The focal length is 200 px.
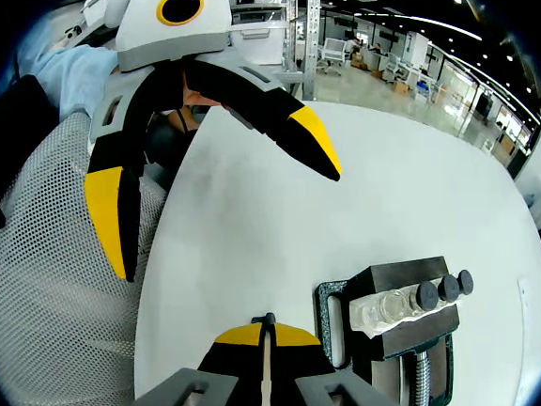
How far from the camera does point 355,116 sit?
1.134 ft

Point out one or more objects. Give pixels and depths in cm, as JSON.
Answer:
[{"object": "vise", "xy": [407, 341], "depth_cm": 7.6}]

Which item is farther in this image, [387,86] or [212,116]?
[387,86]

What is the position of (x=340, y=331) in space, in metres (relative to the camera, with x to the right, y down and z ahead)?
(0.053, 0.093, 0.118)

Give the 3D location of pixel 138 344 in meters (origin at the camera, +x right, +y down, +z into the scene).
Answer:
(-0.112, 0.114, 0.106)

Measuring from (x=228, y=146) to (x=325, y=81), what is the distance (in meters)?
3.44

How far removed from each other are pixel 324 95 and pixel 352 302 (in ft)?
9.39

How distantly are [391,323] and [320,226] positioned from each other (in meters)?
0.11

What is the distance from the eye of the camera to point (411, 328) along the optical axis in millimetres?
80

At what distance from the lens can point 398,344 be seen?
0.249ft

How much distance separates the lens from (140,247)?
175 millimetres

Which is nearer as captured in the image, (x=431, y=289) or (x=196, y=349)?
(x=431, y=289)

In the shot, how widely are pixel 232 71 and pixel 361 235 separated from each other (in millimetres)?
175

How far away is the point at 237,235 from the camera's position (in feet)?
0.58

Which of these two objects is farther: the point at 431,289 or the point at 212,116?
the point at 212,116

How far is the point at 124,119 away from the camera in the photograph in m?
0.07

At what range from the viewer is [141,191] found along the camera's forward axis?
189 millimetres

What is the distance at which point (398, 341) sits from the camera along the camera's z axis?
7.7cm
